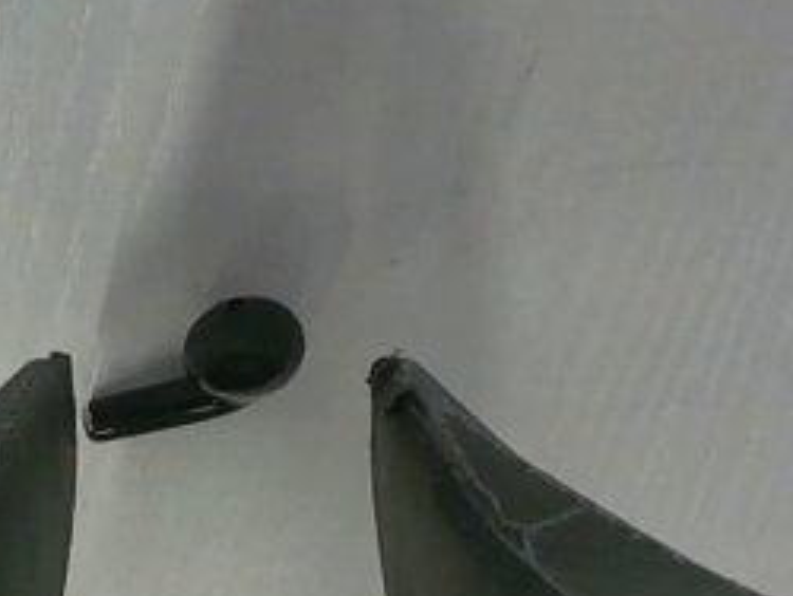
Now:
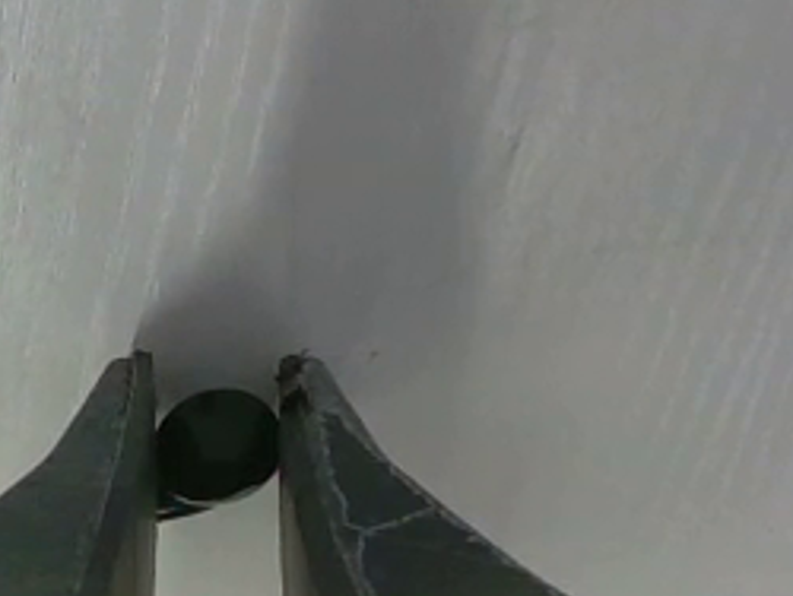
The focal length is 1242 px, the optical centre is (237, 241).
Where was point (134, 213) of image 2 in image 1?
[178, 121]
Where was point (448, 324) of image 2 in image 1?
[463, 235]
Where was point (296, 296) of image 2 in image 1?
[324, 204]
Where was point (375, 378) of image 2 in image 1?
[393, 285]
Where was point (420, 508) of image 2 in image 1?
on the gripper
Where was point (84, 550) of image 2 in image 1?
on the gripper
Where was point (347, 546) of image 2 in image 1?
on the gripper
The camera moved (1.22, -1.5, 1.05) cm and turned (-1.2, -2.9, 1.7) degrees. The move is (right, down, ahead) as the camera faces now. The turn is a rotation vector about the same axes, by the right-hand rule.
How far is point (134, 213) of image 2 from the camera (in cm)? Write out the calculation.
In image 1: (178, 121)
Lens distortion: small
With the camera's turn undone = (178, 121) rotated by (1.2, 2.9, -1.7) degrees = (237, 96)
Shift in y = 96 − 213 = -117 px
Pixels from centre = 96 − 241 = -145 px
Depth = (focal length × move down − pixels from centre × move ahead) ÷ shift = (1242 × (-1.5) − (-145) × 1.05) ÷ (-117) = (-1863 − (-152.25)) ÷ (-117) = -1710.75 ÷ (-117) = 14.6 cm
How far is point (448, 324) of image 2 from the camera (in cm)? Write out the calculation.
In image 1: (463, 235)
Lens distortion: small
With the camera's turn undone = (463, 235) rotated by (1.2, 2.9, -1.7) degrees = (528, 201)
Shift in y = 201 − 324 = -123 px
Pixels from centre = 201 − 241 = -40 px
Depth = (focal length × move down − pixels from centre × move ahead) ÷ shift = (1242 × (-1.5) − (-40) × 1.05) ÷ (-123) = (-1863 − (-42)) ÷ (-123) = -1821 ÷ (-123) = 14.8 cm
